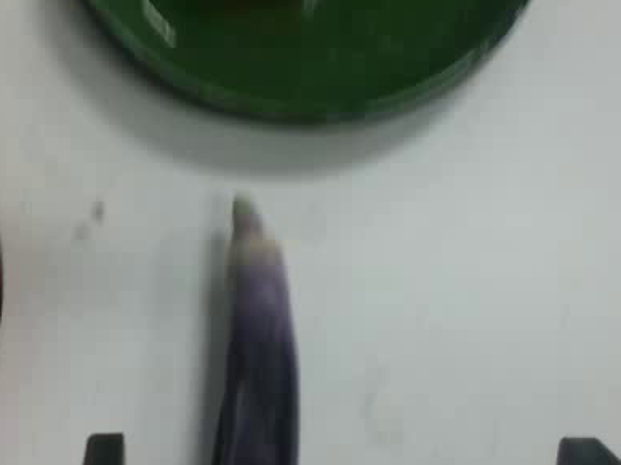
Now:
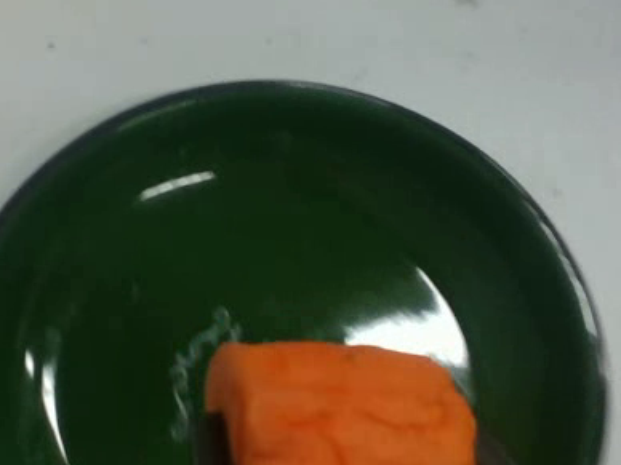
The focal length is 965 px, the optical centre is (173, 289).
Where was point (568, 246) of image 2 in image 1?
out of view
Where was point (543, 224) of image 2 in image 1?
out of view
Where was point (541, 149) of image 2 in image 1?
out of view
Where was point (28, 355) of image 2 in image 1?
out of view
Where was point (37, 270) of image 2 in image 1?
out of view
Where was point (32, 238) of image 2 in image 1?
out of view
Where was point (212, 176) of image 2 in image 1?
out of view
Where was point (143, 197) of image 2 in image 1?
out of view
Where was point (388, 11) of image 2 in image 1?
out of view
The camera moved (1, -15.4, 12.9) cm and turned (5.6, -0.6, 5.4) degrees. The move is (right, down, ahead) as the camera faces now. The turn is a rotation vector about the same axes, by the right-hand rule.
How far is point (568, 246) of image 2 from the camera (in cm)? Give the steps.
Same point in image 1: out of view, so can't triangulate
Estimated depth ≈ 35.7 cm
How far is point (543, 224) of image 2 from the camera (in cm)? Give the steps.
Same point in image 1: out of view, so can't triangulate
Estimated depth ≈ 34.1 cm
